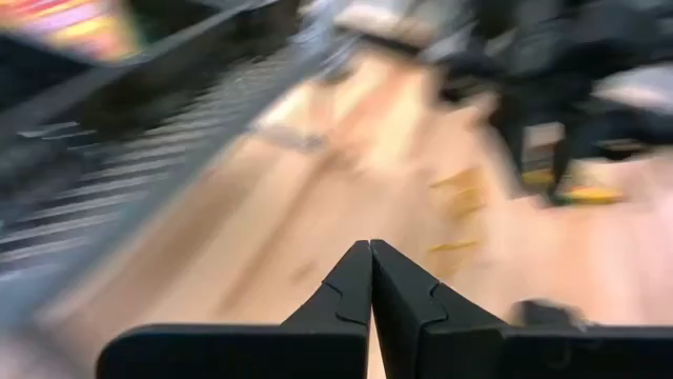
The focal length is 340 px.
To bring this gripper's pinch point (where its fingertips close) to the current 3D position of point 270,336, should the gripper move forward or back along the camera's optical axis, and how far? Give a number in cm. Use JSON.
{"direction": "back", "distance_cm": 7.5}

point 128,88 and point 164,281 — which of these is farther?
point 164,281

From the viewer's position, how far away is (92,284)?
28.0 cm

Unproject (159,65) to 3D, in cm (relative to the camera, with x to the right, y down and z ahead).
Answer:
(-10.6, -7.5, 19.9)

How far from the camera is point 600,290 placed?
334 millimetres

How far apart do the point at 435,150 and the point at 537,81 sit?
207 mm

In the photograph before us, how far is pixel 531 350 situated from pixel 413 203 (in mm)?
356

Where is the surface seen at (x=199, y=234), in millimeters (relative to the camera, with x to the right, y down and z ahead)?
(-134, 40, 326)

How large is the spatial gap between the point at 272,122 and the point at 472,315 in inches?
16.95

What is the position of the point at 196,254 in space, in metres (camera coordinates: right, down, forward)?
(-0.131, 0.056, 0.310)

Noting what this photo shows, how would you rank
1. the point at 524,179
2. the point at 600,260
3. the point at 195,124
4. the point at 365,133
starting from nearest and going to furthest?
the point at 195,124
the point at 524,179
the point at 600,260
the point at 365,133

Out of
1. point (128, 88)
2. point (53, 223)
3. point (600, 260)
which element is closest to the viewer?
point (53, 223)

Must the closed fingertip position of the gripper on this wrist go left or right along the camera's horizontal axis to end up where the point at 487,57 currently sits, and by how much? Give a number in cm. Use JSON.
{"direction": "right", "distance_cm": 10.1}

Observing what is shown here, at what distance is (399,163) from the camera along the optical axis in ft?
1.412

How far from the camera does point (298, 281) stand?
30.4cm

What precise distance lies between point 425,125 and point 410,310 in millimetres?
461

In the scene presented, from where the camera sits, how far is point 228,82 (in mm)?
263

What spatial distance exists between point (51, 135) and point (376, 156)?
0.334 meters

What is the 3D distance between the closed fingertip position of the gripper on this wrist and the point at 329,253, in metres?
0.222

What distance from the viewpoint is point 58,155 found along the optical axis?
0.161m

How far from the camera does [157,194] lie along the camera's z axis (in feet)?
0.600

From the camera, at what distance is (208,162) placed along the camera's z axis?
8.20 inches

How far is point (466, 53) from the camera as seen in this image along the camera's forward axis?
0.257 metres

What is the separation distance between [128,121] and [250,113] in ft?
0.253

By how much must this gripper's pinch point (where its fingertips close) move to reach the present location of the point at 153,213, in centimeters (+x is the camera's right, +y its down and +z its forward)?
(-10.9, -0.8, 7.0)

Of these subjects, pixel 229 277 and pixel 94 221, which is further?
pixel 229 277

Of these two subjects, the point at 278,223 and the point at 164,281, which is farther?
the point at 278,223
